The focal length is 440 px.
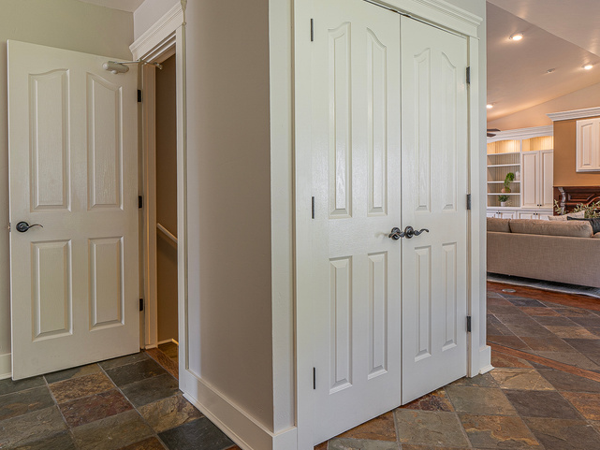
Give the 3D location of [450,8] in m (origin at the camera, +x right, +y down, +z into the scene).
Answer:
(0.88, -1.26, 2.51)

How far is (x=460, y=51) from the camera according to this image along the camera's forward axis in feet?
8.59

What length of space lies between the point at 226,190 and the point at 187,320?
2.94 feet

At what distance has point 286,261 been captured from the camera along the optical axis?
74.9 inches

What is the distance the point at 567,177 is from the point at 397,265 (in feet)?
25.6

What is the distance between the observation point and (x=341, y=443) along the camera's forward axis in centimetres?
208

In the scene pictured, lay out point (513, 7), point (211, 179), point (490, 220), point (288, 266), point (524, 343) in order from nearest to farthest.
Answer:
point (288, 266)
point (211, 179)
point (524, 343)
point (513, 7)
point (490, 220)

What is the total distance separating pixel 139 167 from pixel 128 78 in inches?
25.5

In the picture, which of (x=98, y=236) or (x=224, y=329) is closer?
(x=224, y=329)

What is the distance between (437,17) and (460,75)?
377 mm

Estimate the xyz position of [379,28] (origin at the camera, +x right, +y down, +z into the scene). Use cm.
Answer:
(40, -99, 218)

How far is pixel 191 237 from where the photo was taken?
248 centimetres

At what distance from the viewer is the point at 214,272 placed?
2.27m

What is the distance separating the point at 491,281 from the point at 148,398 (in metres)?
4.66

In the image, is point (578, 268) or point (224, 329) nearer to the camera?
point (224, 329)

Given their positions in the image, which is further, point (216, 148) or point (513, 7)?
point (513, 7)

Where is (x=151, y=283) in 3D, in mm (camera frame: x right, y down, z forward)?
(-1111, 426, 3329)

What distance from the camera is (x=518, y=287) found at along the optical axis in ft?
17.7

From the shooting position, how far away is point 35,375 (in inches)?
114

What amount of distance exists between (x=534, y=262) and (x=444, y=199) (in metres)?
3.41

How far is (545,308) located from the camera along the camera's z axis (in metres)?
4.46

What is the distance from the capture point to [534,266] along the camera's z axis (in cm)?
534

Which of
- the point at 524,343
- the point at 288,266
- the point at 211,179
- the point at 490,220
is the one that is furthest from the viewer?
the point at 490,220
